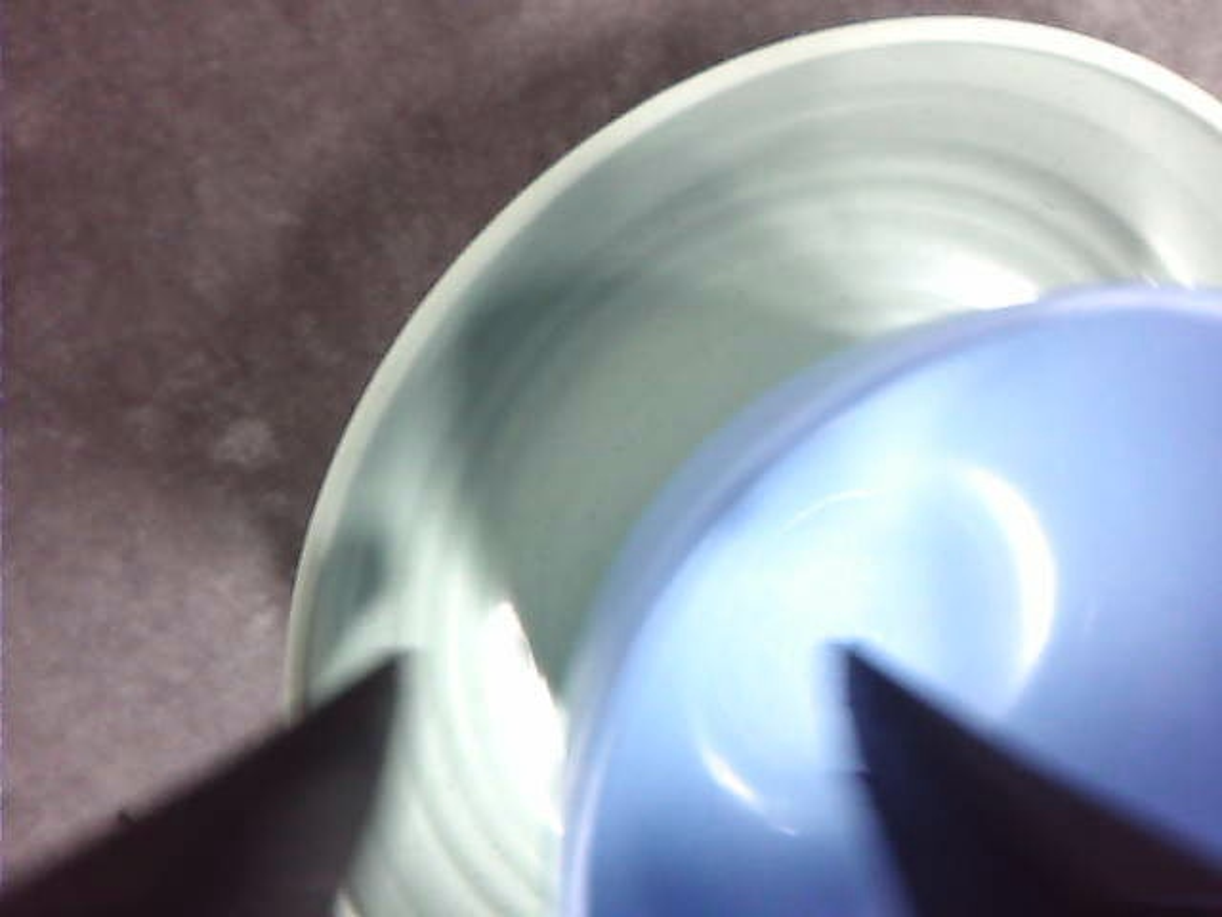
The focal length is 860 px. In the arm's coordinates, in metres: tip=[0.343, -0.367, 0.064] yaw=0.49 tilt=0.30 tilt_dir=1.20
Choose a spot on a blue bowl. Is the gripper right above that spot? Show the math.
Blue bowl: pixel (982, 497)
Where the gripper would land: (591, 600)
Offset right in the image ≈ 0.073 m
Offset up in the image ≈ 0.016 m
Image right, in the arm's axes = (cos(yaw), sin(yaw)) = (cos(0.49), sin(0.49)) = (0.882, 0.471)
Image up, in the arm's axes = (-sin(yaw), cos(yaw)) = (-0.471, 0.882)
Move = offset right × image right + offset up × image up = 0.073 × (0.882, 0.471) + 0.016 × (-0.471, 0.882) = (0.057, 0.048) m
New position = tip + move = (0.343, -0.367) + (0.057, 0.048) = (0.400, -0.319) m
Length of the move = √(0.057² + 0.048²) = 0.075 m
Lined up (within 0.02 m)? 0.075 ≥ 0.02, so no
